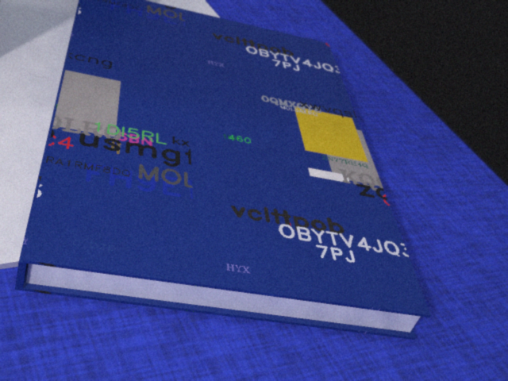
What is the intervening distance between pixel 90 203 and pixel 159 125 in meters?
0.05

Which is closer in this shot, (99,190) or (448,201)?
(99,190)

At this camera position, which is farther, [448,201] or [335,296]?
[448,201]

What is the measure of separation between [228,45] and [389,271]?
13.8 cm

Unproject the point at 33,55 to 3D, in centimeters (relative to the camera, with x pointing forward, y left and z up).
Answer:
(28.0, 8.8, 5.4)

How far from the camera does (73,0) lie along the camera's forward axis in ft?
1.07

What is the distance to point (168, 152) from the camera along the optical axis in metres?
0.24

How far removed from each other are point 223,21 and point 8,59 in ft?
0.34

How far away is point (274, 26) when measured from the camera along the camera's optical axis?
37.7 centimetres

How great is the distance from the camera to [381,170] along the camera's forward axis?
0.968 feet

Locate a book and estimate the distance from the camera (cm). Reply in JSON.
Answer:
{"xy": [213, 178], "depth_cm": 23.3}

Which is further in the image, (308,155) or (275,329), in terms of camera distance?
(308,155)

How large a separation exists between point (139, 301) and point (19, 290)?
0.03 meters

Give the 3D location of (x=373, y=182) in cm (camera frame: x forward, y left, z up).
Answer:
(26.0, -4.4, 0.3)

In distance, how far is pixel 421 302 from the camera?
21.5 centimetres

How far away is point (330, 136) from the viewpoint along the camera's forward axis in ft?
0.91

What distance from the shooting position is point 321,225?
0.23 m

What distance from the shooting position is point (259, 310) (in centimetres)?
20.6
